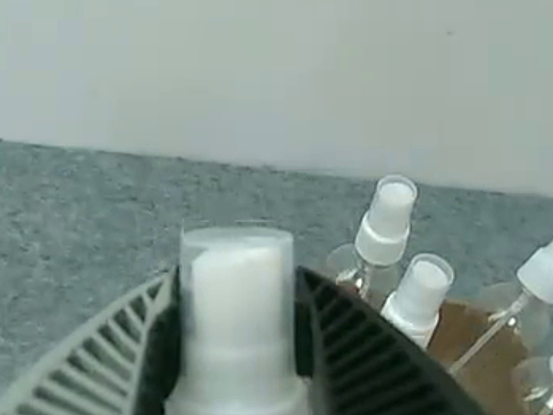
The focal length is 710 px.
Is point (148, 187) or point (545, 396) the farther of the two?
point (148, 187)

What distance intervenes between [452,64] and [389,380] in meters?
0.527

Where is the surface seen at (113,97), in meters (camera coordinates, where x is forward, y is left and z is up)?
(0.558, 0.128, 0.086)

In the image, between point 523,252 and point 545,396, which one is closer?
point 545,396

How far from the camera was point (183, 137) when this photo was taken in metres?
0.594

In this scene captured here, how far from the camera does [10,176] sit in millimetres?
524

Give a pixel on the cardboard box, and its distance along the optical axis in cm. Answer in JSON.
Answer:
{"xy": [496, 385], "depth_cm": 43.8}

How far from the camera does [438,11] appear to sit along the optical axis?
55.2cm

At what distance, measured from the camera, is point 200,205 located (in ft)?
1.814

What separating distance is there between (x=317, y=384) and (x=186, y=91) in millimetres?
485

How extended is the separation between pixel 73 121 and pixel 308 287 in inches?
18.76

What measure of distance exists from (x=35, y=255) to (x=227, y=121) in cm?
19.9

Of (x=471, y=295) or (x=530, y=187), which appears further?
(x=530, y=187)

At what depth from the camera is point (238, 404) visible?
0.124 metres

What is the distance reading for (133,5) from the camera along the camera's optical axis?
1.679 ft

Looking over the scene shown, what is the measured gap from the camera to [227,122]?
593 mm

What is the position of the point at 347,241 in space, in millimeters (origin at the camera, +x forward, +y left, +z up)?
(565, -56, -27)

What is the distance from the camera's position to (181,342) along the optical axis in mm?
125
